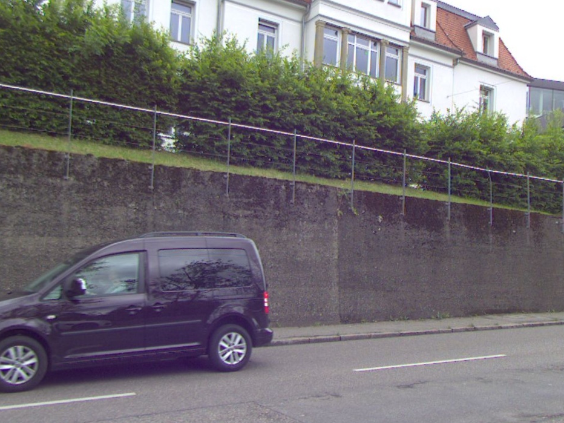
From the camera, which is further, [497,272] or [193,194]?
[497,272]

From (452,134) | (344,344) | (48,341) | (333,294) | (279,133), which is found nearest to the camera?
(48,341)

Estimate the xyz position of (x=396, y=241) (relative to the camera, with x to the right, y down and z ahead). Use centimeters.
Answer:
(285, 72, 1470)

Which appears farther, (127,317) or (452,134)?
(452,134)

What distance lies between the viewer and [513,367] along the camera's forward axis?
25.6 ft

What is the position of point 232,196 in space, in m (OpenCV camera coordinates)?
(-1.04, -0.29, 12.59)

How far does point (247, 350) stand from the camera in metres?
9.57

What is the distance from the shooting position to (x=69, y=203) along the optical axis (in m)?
10.9

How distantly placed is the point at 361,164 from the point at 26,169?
384 inches

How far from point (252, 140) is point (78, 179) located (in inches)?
227

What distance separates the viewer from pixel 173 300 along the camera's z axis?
25.6 feet

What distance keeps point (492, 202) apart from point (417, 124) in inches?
136

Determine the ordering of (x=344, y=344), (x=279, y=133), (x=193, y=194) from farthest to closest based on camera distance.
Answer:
(x=279, y=133) > (x=193, y=194) > (x=344, y=344)

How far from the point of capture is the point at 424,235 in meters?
15.2

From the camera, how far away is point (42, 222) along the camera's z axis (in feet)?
34.9

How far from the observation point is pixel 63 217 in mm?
10835

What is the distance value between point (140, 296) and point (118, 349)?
673 millimetres

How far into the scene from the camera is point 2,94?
538 inches

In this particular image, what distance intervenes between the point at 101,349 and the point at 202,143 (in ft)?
28.9

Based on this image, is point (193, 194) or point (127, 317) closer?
point (127, 317)

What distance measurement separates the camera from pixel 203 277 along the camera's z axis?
314 inches

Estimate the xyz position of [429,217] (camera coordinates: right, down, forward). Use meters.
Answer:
(3.83, 0.15, 15.36)

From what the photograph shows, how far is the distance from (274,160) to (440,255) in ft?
16.5
